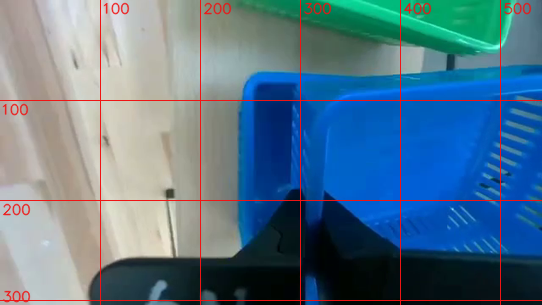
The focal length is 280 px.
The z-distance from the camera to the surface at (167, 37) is 0.277 meters.
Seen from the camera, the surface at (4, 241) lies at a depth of 0.261 meters.
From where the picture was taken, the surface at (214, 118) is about 0.319 meters away.
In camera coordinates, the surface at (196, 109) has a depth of 0.308 meters.
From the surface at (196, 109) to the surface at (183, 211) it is 0.123 meters.
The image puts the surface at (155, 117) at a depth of 0.292 meters.
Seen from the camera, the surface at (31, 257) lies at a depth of 0.274 meters.
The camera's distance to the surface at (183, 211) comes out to 0.330 meters.
